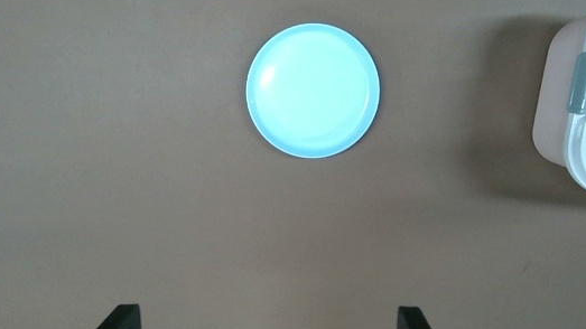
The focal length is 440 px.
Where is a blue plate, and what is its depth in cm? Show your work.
Position in the image: (313, 81)
Edge pixels: (313, 24), (313, 157)
Span in pixels = 157 − 24 = 133 px
True span ≈ 18.4 cm
Distance = focal length × true span / span in pixels = 440 × 18.4 / 133 = 60.9 cm
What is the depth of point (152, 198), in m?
0.658
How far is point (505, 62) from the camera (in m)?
0.603
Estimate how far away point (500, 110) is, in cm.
61.4
